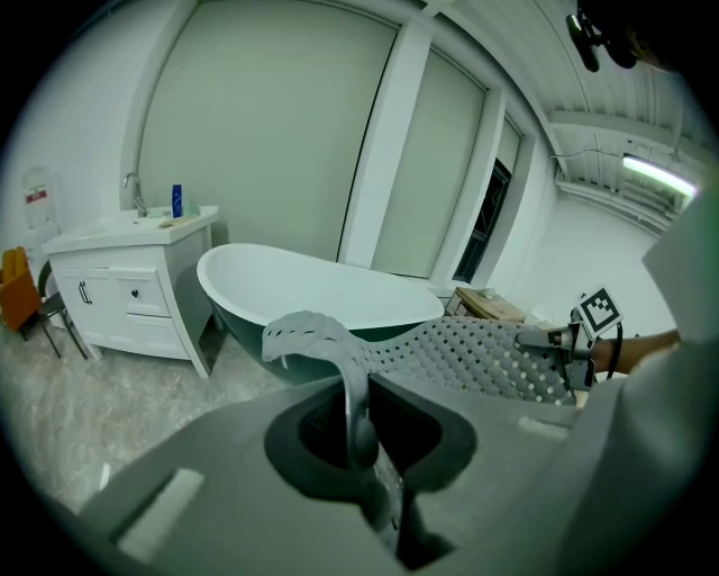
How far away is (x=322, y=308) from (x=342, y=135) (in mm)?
1102

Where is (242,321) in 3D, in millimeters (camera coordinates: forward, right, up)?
(376, -297, -85)

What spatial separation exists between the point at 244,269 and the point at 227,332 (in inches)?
23.17

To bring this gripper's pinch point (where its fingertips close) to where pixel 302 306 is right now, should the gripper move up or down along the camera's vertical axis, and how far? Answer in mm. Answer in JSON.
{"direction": "down", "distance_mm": 57}

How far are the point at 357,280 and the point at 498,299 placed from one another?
4.196 ft

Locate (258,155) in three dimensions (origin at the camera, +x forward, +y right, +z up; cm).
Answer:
(75.4, -58.5, 77.0)

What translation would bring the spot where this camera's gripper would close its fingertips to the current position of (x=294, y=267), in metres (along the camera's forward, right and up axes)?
(0.804, -0.370, 0.169)

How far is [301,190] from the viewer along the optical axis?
942 mm

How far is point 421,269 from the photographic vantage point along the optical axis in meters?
1.513

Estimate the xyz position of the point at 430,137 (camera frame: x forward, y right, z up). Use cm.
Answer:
(95.4, 52.6, 110.7)

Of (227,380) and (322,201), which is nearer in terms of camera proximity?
(227,380)

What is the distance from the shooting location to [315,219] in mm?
1059

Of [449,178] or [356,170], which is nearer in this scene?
[356,170]

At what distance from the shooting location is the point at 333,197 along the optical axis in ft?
3.359

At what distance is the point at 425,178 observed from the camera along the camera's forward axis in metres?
1.104

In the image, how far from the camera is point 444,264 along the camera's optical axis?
1444 millimetres

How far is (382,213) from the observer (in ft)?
3.394

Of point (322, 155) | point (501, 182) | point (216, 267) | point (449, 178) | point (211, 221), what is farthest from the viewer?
point (501, 182)

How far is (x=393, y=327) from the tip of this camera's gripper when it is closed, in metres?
0.539

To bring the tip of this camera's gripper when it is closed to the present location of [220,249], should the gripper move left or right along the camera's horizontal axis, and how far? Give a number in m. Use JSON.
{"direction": "left", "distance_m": 0.596}

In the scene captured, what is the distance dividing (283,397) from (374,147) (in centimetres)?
116.0

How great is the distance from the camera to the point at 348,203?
1.071m

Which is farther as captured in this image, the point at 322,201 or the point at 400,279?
the point at 400,279

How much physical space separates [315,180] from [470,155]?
1.339 m

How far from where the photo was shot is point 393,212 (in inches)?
45.89

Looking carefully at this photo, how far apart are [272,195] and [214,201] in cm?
37.4

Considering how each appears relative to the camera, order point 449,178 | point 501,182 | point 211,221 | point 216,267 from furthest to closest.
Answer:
point 501,182, point 449,178, point 211,221, point 216,267
